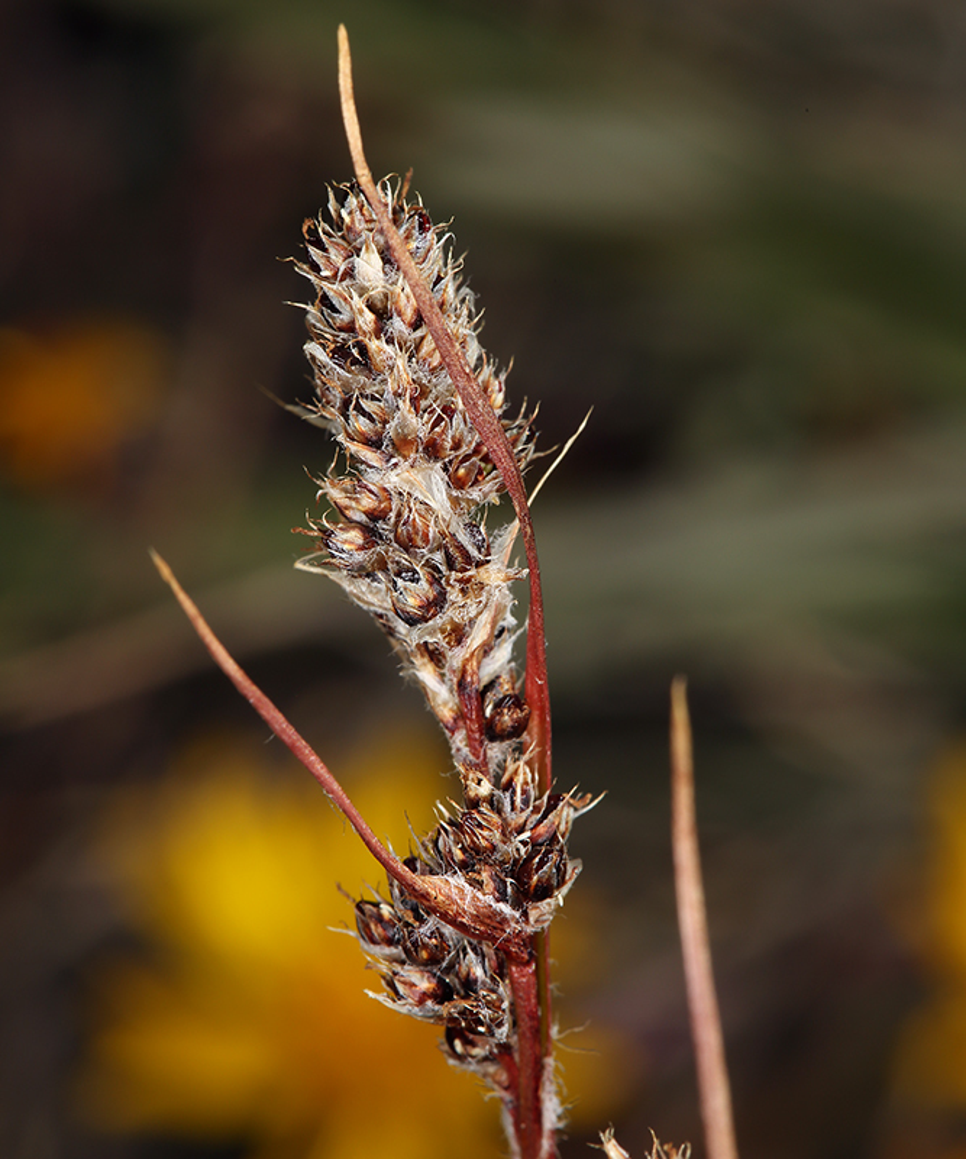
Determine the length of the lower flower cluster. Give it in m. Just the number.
0.011
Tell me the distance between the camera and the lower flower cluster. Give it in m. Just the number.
0.061
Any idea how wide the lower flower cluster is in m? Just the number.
0.006
